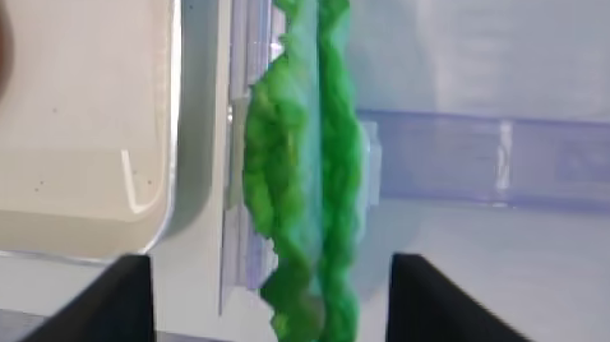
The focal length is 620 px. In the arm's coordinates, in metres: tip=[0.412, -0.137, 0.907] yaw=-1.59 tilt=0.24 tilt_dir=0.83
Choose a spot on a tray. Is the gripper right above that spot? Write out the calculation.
Tray: pixel (160, 72)
Going straight down, the gripper lands at: (269, 294)
Gap right in the picture ≈ -0.068 m
Gap up in the picture ≈ 0.034 m
Picture right, in the arm's axes = (cos(yaw), sin(yaw)) = (cos(-1.59), sin(-1.59)) = (-0.019, -1.000)
Picture up, in the arm's axes = (-sin(yaw), cos(yaw)) = (1.000, -0.019)
Move = gap right * picture right + gap up * picture up = -0.068 * (-0.019, -1.000) + 0.034 * (1.000, -0.019) = (0.035, 0.067) m
Target = tip + move = (0.412, -0.137) + (0.035, 0.067) = (0.447, -0.070) m
Distance to move = sqrt(0.035^2 + 0.067^2) = 0.076 m
Lined up (within 0.02 m)? 0.076 >= 0.02, so no
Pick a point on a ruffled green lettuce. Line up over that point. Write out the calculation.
Ruffled green lettuce: pixel (306, 174)
Going straight down, the gripper lands at: (269, 294)
Gap right in the picture ≈ 0.007 m
Gap up in the picture ≈ 0.024 m
Picture right, in the arm's axes = (cos(yaw), sin(yaw)) = (cos(-1.59), sin(-1.59)) = (-0.019, -1.000)
Picture up, in the arm's axes = (-sin(yaw), cos(yaw)) = (1.000, -0.019)
Move = gap right * picture right + gap up * picture up = 0.007 * (-0.019, -1.000) + 0.024 * (1.000, -0.019) = (0.024, -0.007) m
Target = tip + move = (0.412, -0.137) + (0.024, -0.007) = (0.436, -0.144) m
Distance to move = sqrt(0.024^2 + (-0.007)^2) = 0.025 m
Lined up already (within 0.02 m)? 0.025 >= 0.02, so no
